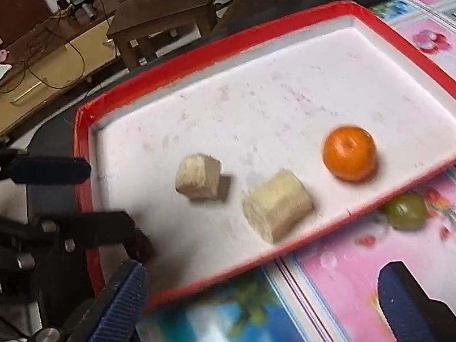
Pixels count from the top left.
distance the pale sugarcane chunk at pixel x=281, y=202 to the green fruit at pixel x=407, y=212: 8 cm
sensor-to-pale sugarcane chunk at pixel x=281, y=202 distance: 21 cm
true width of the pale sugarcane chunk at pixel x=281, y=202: 4 cm
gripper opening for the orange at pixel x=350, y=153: 4 cm
